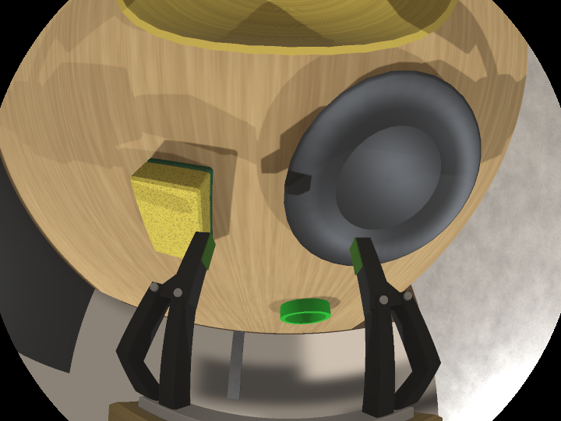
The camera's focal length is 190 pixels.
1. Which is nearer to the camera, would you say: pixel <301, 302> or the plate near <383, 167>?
the plate near <383, 167>
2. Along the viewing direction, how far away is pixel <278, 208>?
around 15.6 cm
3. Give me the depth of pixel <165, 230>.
around 13.3 cm
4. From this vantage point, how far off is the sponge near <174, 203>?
around 11.3 cm
